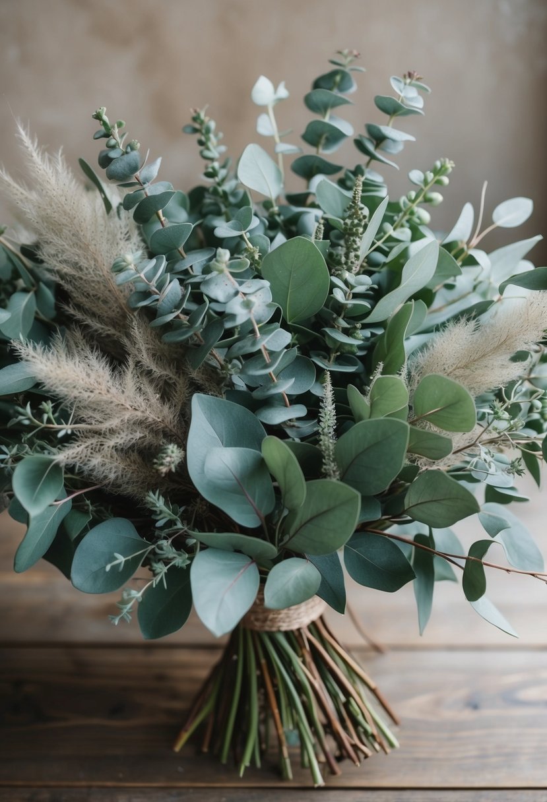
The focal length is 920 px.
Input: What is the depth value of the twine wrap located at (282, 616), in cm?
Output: Around 77.3 centimeters
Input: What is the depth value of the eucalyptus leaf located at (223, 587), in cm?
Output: Around 58.6 centimeters
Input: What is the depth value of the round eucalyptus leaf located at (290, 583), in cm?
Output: Around 60.0 centimeters
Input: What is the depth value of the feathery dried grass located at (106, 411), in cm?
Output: Around 62.8 centimeters
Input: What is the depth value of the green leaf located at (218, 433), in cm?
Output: Around 63.0 centimeters
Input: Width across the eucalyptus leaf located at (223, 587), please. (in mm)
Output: Around 42 millimeters
